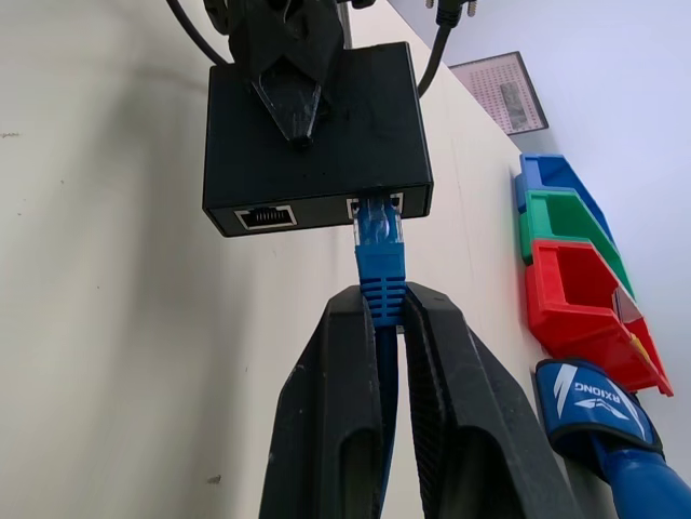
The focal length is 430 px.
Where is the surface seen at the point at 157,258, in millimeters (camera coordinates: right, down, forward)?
(-78, 0, 181)

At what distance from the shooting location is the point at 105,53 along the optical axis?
0.682ft

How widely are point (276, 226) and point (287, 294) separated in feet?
0.330

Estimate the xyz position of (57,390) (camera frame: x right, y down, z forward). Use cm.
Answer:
(-9.2, 4.2, 13.6)

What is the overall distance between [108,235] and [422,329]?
146mm

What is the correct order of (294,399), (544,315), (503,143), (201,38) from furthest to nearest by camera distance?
(503,143), (544,315), (201,38), (294,399)

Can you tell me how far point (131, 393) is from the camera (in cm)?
15.1

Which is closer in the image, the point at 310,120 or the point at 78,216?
the point at 310,120

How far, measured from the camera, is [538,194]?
2.004ft

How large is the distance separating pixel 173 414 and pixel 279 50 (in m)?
0.131

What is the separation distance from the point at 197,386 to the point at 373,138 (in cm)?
11.9

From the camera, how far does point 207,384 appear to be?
0.566ft

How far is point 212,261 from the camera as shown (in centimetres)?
19.9

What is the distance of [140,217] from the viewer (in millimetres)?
185

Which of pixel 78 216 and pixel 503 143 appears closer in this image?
pixel 78 216

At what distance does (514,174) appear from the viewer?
715 mm

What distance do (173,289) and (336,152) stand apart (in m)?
0.105

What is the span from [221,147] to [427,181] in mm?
55

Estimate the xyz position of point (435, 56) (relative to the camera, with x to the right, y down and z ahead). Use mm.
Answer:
(42, -89, 185)

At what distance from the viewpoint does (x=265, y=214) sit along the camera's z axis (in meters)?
0.122

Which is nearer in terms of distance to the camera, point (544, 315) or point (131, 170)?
point (131, 170)

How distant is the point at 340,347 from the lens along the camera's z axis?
0.227ft

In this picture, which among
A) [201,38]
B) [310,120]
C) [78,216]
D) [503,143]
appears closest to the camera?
[310,120]
